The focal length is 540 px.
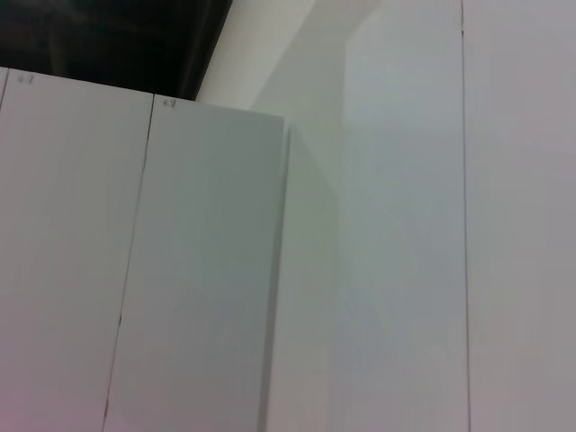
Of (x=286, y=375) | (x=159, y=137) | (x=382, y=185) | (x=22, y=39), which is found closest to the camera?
(x=382, y=185)

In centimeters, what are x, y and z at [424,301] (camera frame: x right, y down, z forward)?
(17.3, 11.1, 72.7)

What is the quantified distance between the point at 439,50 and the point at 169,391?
1.007 metres

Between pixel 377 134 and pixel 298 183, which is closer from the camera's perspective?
pixel 377 134

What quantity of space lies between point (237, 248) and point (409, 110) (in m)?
0.740

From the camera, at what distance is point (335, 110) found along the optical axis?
1171mm

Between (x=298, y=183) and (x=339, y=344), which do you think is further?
(x=298, y=183)

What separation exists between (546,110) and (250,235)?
38.80 inches

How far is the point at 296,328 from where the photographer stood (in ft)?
3.952

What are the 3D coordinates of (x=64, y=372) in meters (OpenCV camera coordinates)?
(-0.550, 0.369, 1.317)

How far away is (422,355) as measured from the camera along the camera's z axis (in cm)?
71.2

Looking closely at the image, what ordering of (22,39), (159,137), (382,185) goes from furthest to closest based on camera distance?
(22,39), (159,137), (382,185)

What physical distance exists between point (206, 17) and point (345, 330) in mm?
3128

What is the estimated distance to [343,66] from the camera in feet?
3.794

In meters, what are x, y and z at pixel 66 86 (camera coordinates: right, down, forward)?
(-0.610, -0.351, 1.472)

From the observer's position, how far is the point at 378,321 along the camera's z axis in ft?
2.744

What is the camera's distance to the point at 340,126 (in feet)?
3.659

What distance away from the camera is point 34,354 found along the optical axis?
1.314m

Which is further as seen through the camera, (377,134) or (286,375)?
(286,375)

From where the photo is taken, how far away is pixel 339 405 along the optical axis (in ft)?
3.019

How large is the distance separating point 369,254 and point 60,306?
0.843m

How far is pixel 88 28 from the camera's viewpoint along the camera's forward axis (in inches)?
195.20

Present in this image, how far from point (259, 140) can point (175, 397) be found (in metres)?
0.712
